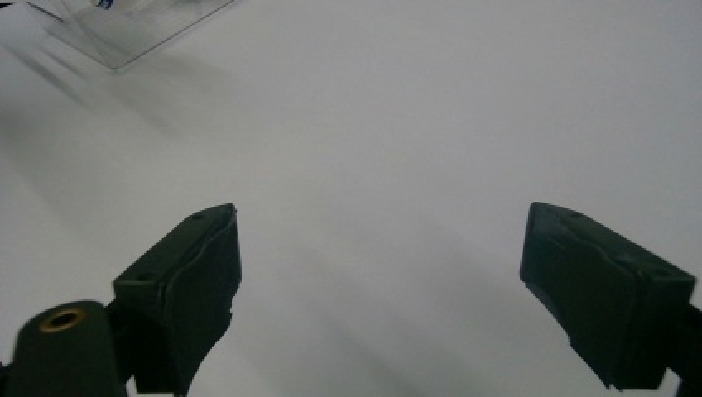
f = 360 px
Is the spot at [100, 209] nearer to the camera than the spot at [307, 260], or the other way round? The spot at [307, 260].
Is the spot at [416, 260] nearer to the camera than the spot at [219, 169], or the other way round? The spot at [416, 260].
Is the spot at [90, 191] nearer to the camera than the spot at [472, 229], or the other way round? The spot at [472, 229].
For this image, determine the depth of the spot at [413, 116]. Round it. 25 cm.
